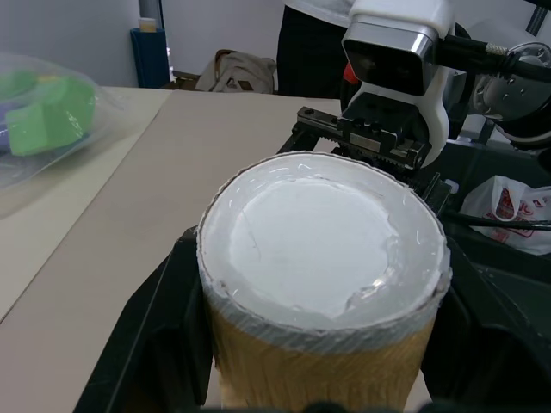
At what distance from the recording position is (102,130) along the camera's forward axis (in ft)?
1.66

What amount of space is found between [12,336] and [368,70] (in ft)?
0.95

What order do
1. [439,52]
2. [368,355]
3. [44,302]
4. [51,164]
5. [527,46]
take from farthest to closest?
1. [51,164]
2. [44,302]
3. [527,46]
4. [439,52]
5. [368,355]

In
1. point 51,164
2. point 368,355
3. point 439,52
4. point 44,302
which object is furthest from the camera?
point 51,164

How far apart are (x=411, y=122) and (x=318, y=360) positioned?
0.15 m

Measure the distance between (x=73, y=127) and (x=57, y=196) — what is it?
4.48 inches

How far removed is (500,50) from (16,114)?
0.46 m

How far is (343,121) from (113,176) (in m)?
0.33

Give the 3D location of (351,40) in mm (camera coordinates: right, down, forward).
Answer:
(33, -74, 152)

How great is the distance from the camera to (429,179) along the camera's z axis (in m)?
0.17

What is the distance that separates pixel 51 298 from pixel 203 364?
26.3 centimetres

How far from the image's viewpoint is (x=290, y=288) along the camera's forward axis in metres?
0.06

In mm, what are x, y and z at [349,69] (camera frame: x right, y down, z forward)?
(44, -84, 208)

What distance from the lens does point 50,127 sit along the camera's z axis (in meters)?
0.40

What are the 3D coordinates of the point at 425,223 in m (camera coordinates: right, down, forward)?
(0.030, 0.003, 0.069)

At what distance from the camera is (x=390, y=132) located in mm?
167

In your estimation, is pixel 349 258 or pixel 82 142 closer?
pixel 349 258

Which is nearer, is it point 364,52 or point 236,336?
point 236,336

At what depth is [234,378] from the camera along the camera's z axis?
6.9 centimetres

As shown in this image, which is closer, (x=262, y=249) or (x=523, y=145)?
(x=262, y=249)

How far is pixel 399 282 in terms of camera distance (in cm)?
6.1

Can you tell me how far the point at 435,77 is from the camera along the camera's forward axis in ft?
0.53

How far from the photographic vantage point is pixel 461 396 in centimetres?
6.2
